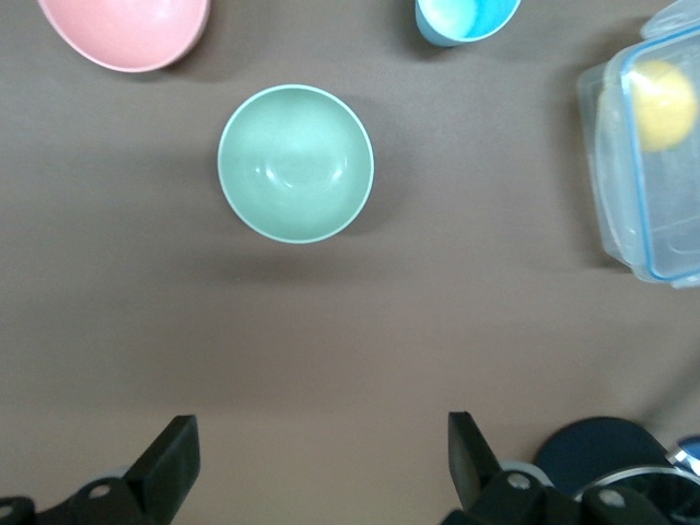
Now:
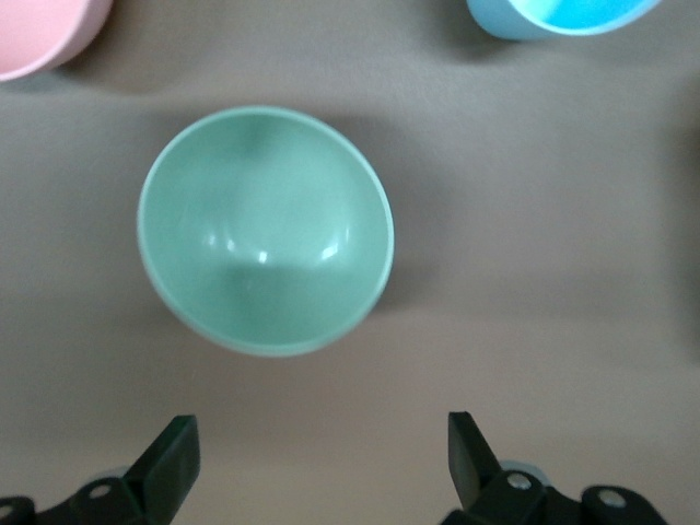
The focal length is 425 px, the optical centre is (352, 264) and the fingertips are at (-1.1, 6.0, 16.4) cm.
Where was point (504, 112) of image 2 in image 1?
[444, 92]
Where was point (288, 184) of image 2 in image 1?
[308, 137]
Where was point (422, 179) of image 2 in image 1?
[393, 137]
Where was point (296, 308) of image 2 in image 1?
[312, 218]
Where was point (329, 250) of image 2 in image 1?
[333, 180]
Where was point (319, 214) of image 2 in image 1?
[327, 157]
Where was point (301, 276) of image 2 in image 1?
[315, 197]
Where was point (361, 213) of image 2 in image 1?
[354, 154]
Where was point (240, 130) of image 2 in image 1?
[280, 100]
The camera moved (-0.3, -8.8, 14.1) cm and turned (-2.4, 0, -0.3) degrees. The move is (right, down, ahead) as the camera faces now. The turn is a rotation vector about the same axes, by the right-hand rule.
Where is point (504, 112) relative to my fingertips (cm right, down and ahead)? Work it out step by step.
Match in image 1: (444, 92)
Lens distortion: small
Corrected for the turn = (444, 92) rotated by (2.4, 0, 0.3) degrees = (447, 71)
Shift in x = 447 − 504 = -57 px
Pixels from centre = 447 − 352 = 95 px
Depth = (focal length × move right − pixels from centre × move ahead) ÷ shift = (425 × (-0.3) − 95 × 14.1) ÷ (-57) = (-127.5 − 1339.5) ÷ (-57) = -1467 ÷ (-57) = 25.7 cm
Right of the camera = (x − centre x) × depth ÷ focal length = (504 − 352) × 25.7 ÷ 425 = 9.2 cm
Down from the camera = (y − centre y) × depth ÷ focal length = (112 − 264) × 25.7 ÷ 425 = -9.2 cm
From the fingertips = (right, down, depth) − fingertips = (9.2, -9.2, 25.7) − (-1.1, 6.0, 16.4) = (10.3, -15.2, 9.3) cm
Is that point where the fingertips would close? no
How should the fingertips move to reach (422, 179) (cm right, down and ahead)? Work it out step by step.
Match in image 1: (393, 137)
Lens distortion: small
Corrected for the turn = (393, 137) rotated by (2.4, 0, 0.3) degrees = (394, 118)
Shift in y = 118 − 179 = -61 px
Pixels from centre = 118 − 264 = -146 px
Depth = (focal length × move down − pixels from centre × move ahead) ÷ shift = (425 × (-8.8) − (-146) × 14.1) ÷ (-61) = (-3740 − (-2058.6)) ÷ (-61) = -1681.4 ÷ (-61) = 27.6 cm
Right of the camera = (x − centre x) × depth ÷ focal length = (422 − 352) × 27.6 ÷ 425 = 4.5 cm
Down from the camera = (y − centre y) × depth ÷ focal length = (179 − 264) × 27.6 ÷ 425 = -5.5 cm
From the fingertips = (right, down, depth) − fingertips = (4.5, -5.5, 27.6) − (-1.1, 6.0, 16.4) = (5.6, -11.5, 11.2) cm
Is that point where the fingertips would close? no
